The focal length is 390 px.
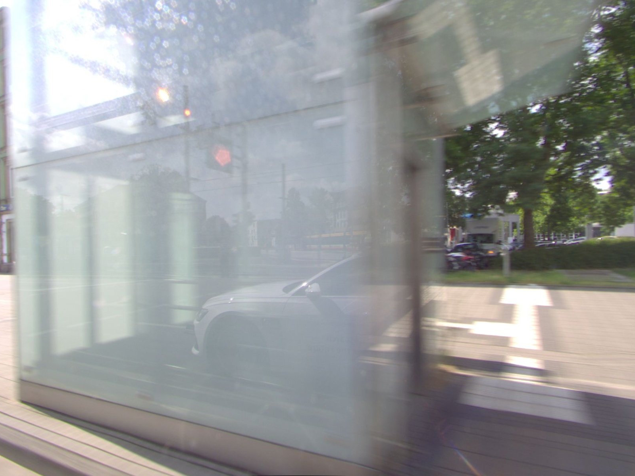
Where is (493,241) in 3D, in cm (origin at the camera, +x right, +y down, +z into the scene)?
(1175, 26, 2688)

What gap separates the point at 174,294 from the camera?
2603 millimetres

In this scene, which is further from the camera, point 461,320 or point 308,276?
point 461,320

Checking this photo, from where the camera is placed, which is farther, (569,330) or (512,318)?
(512,318)

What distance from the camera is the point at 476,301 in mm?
9249

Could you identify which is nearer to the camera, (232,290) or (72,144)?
(232,290)

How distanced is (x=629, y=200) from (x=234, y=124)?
32869mm

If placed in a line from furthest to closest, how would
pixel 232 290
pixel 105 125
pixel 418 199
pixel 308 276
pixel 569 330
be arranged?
pixel 569 330
pixel 418 199
pixel 105 125
pixel 232 290
pixel 308 276

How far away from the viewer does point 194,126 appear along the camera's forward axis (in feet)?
8.34

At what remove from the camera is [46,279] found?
3219mm

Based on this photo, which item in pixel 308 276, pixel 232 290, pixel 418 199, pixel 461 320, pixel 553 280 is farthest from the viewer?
pixel 553 280

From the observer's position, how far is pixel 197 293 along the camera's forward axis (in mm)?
2526

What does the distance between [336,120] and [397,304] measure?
295 inches

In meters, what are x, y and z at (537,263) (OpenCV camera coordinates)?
(10.85, 1.26, 19.98)

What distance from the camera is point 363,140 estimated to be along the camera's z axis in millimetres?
2048

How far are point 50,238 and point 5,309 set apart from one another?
9.06 meters

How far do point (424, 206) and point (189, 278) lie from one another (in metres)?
2.33

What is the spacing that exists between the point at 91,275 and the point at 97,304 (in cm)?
24

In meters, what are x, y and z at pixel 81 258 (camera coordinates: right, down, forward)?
(-1.90, 0.16, 3.03)

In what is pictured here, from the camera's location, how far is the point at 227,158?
8.02 ft

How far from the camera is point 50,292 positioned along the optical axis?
323 centimetres

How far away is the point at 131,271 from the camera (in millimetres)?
2786

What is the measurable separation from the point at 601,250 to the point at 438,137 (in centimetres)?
2200
